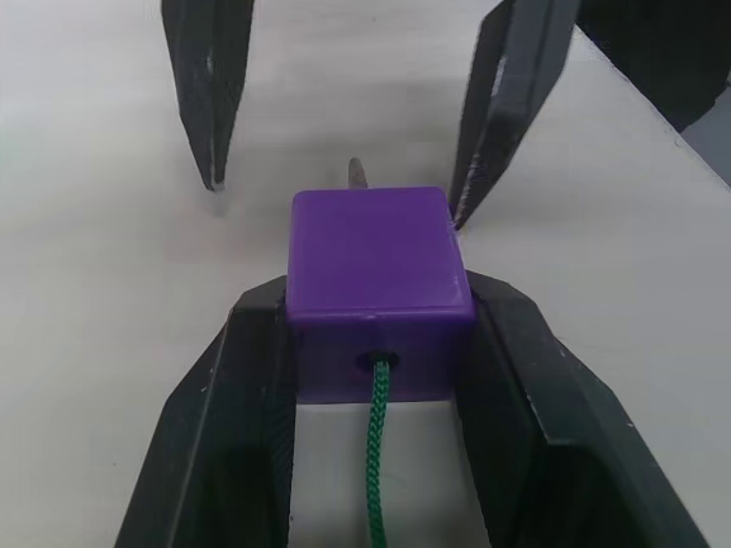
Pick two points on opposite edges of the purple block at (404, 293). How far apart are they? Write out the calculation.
Physical size ≈ 2.8 cm
Endpoints: (285, 297), (470, 292)
Size in the image = sqrt((470 - 285)^2 + (297 - 292)^2) = 185 px
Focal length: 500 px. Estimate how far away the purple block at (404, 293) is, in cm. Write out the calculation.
Depth = focal length * physical size / size in the image = 500 * 2.8 / 185 = 7.6 cm
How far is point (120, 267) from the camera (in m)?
0.12
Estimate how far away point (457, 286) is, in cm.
7.7
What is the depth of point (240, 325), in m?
0.07
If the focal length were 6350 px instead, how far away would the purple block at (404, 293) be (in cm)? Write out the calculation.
Depth = focal length * physical size / size in the image = 6350 * 2.8 / 185 = 96.1 cm
